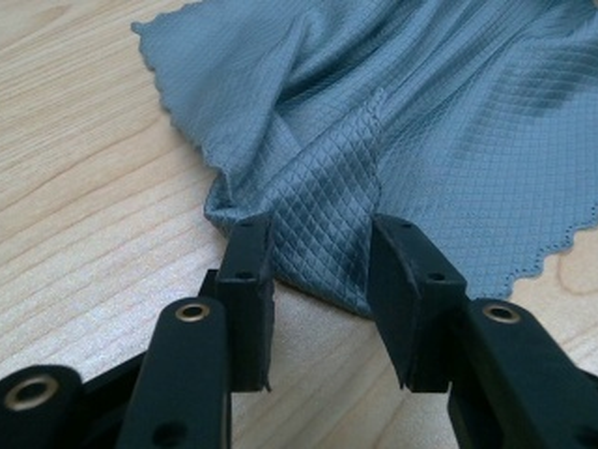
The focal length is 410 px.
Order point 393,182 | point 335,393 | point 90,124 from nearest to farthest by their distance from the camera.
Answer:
point 335,393, point 393,182, point 90,124

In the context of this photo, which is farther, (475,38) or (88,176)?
(475,38)

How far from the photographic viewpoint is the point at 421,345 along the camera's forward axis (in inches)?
2.83

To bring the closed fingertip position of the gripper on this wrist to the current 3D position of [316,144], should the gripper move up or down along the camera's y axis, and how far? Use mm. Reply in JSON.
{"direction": "up", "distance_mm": 26}

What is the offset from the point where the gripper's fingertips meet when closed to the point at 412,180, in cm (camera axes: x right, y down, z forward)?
(3.0, -2.1, 1.2)

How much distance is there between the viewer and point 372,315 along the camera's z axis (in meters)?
0.100

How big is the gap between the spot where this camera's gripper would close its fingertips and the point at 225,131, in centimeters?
4.3

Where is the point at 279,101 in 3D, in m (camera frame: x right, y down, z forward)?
(-0.007, -0.042, 0.139)

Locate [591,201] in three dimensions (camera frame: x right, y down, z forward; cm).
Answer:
(9.2, -0.7, 13.0)

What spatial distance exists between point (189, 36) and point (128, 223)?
0.096m

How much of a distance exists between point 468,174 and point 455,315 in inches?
3.00

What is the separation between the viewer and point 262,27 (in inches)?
6.84

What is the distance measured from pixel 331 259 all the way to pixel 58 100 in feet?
0.418

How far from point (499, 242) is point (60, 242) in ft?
0.430

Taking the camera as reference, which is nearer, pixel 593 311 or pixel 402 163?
pixel 593 311

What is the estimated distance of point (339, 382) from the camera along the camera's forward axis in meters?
0.100

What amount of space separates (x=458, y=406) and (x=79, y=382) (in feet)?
0.193

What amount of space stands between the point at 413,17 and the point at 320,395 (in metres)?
0.149

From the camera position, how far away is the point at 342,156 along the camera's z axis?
9.6 centimetres

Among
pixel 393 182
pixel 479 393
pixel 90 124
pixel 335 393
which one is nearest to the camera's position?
pixel 479 393

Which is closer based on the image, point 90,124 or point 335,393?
point 335,393

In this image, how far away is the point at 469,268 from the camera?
0.381 feet

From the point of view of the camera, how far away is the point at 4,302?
0.355ft

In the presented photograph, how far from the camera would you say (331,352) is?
104 mm

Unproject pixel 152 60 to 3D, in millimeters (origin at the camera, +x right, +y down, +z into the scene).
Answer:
(-60, -67, 164)

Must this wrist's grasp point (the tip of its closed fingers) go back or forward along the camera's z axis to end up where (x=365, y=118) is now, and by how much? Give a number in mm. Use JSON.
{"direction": "back", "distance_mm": 18}

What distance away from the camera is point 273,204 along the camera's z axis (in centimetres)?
9.6
